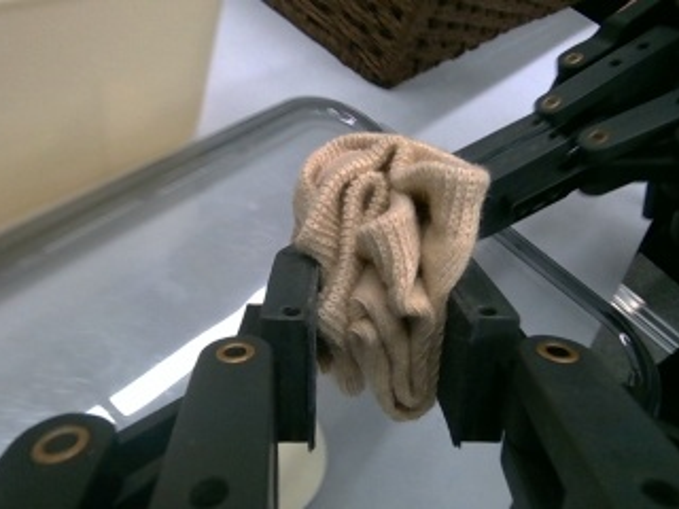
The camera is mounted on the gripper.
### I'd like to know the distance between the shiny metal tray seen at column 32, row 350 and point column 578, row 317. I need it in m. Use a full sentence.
A straight line from the shiny metal tray seen at column 32, row 350 to point column 578, row 317 would be 0.207 m long.

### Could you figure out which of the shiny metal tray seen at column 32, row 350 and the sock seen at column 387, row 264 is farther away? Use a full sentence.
Between the shiny metal tray seen at column 32, row 350 and the sock seen at column 387, row 264, the greater distance from the camera belongs to the shiny metal tray.

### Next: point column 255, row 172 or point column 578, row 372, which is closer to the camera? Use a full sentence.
When point column 255, row 172 and point column 578, row 372 are compared by distance to the camera, the closer is point column 578, row 372.

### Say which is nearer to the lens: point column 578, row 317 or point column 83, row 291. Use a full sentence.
Looking at point column 578, row 317 and point column 83, row 291, what sits nearer the lens is point column 83, row 291.

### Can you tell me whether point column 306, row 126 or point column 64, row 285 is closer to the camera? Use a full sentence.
Weighing point column 306, row 126 against point column 64, row 285 for camera distance, the nearer is point column 64, row 285.

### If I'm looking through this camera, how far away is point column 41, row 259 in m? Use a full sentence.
In this image, the depth of point column 41, row 259 is roughly 0.142 m.

